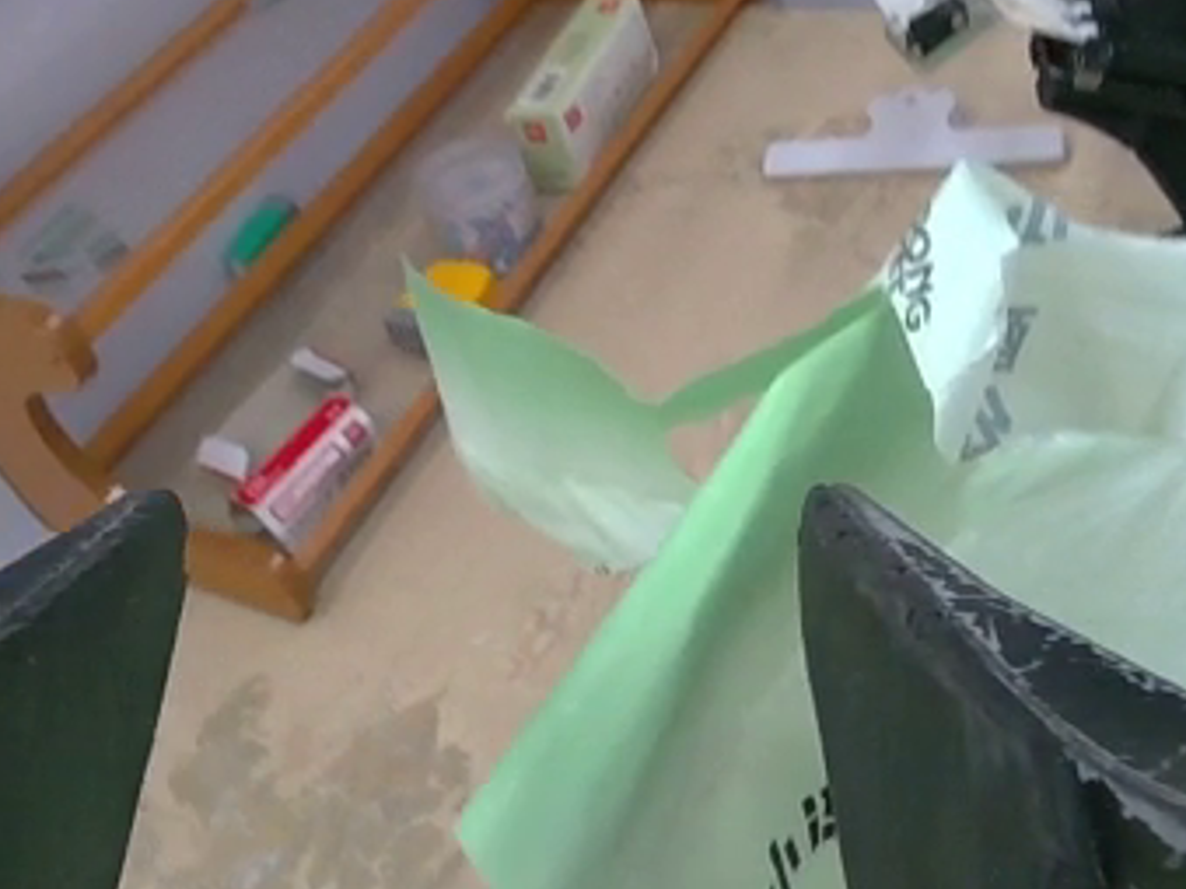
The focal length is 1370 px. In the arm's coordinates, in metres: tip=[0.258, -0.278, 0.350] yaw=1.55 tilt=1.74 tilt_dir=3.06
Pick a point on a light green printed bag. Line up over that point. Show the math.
Light green printed bag: at (984, 369)
Where the gripper would land: (682, 873)
Error right in the image ≈ 0.066 m
Error up in the image ≈ 0.102 m
Image right, in the arm's axes = (cos(yaw), sin(yaw)) = (cos(1.55), sin(1.55)) = (0.021, 1.000)
Image up, in the arm's axes = (-sin(yaw), cos(yaw)) = (-1.000, 0.021)
Move = error right * image right + error up * image up = 0.066 * (0.021, 1.000) + 0.102 * (-1.000, 0.021) = (-0.101, 0.068) m
Goal = tip + move = (0.258, -0.278) + (-0.101, 0.068) = (0.157, -0.210) m
Distance to move = sqrt((-0.101)^2 + 0.068^2) = 0.122 m
Already lined up (within 0.02 m)? 0.122 >= 0.02, so no
